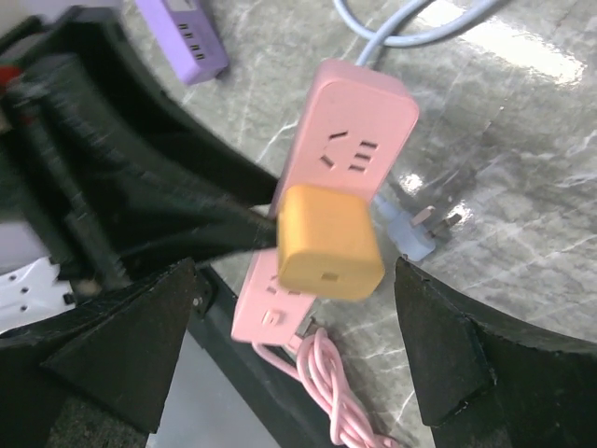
**Question:** gripper pushed 21 centimeters where it points... still short of the power strip at 181,27? Yes or no?
**Answer:** Yes

**Question:** What lateral offset do the fingertips have to make up to be aligned with the power strip at 181,27? (Unit: cm) Roughly is fine.
**Answer:** Left by 12 centimeters

